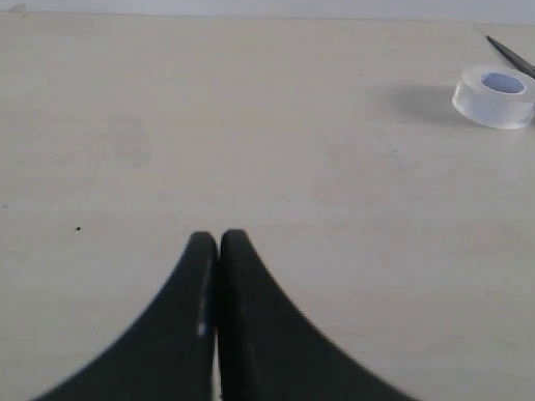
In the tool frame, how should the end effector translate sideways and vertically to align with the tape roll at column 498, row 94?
Right 25.7 cm, down 6.0 cm
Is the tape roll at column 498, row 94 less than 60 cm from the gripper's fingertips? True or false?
True
